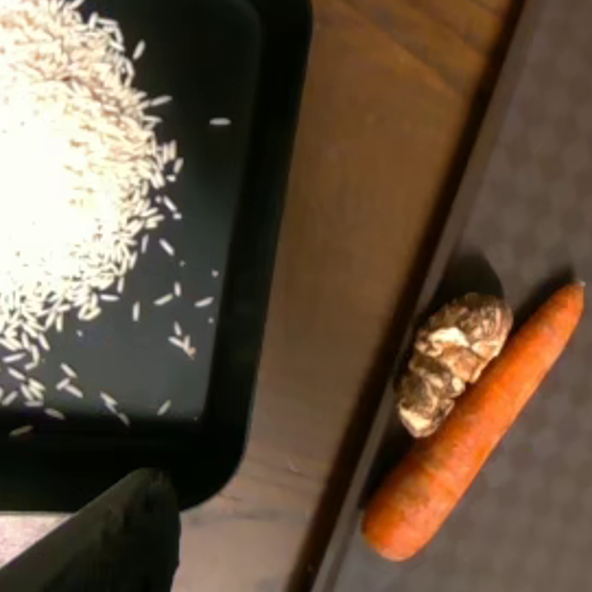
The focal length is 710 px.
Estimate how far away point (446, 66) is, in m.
0.286
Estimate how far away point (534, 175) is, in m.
0.302
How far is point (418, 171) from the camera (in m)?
0.287
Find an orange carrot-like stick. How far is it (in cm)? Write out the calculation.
Pixel: (424, 488)
Edges: (376, 552), (577, 284)
Size in the image = sqrt((577 - 376)^2 + (552 - 284)^2) = 335 px
Actual size ≈ 13.3 cm
Distance = focal length * actual size / size in the image = 710 * 13.3 / 335 = 28.2 cm
